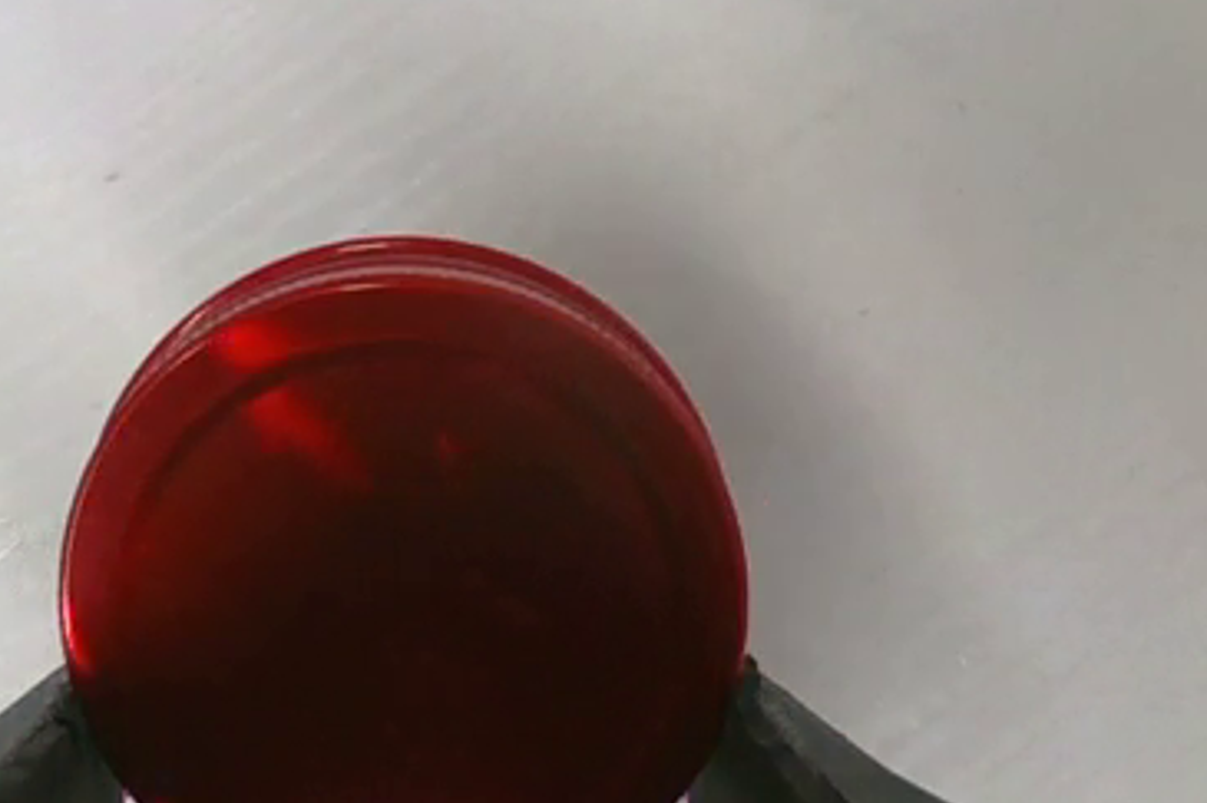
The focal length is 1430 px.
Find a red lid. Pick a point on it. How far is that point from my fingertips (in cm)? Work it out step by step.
Where the fingertips would meet: at (410, 689), depth ~ 14.9 cm
Red lid: at (405, 589), depth ~ 12.2 cm
Forward = object depth - fingertip depth = 12.2 - 14.9 = -2.7 cm
Right of the fingertips ~ 0.0 cm
Down from the fingertips ~ -1.2 cm
Distance = sqrt(forward**2 + right**2 + down**2) = sqrt((-2.7)**2 + 0.0**2 + (-1.2)**2) = 3.0 cm
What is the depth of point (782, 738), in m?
0.12
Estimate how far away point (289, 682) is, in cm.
12.4
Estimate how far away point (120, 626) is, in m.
0.12
